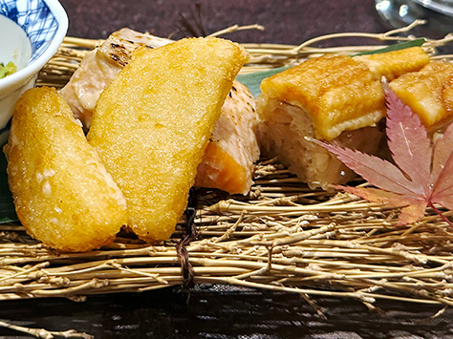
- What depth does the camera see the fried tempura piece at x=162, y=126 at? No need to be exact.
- 27 cm.
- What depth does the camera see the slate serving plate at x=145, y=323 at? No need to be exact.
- 26 cm.
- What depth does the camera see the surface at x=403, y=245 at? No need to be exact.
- 27 cm.
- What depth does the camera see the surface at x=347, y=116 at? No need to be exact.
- 28 cm.
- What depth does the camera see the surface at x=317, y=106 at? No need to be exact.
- 27 cm.
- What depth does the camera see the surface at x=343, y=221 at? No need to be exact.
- 28 cm.
